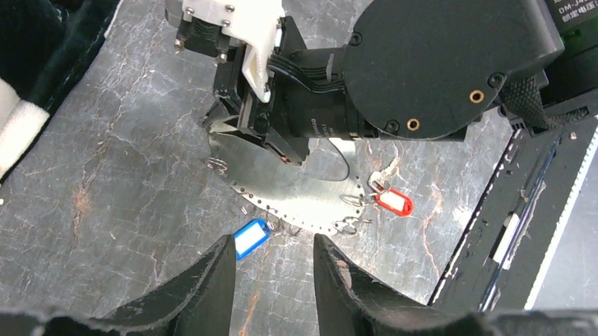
In the photo, does the red key at (394, 202) appear to the left of the hand? Return a boolean.
false

How far off is the blue key at (251, 238) from the hand's fingertips? Round it.
18 centimetres

How far do the fingertips need to slide left or right to match up with the black mounting rail at (499, 234)? Round it.
right: 27 centimetres

Say the depth of the black mounting rail at (499, 234). Round it.
42 centimetres

How far does the arm still need to advance before the fingertips are even with the red key at (394, 202)? Round it.
16 centimetres

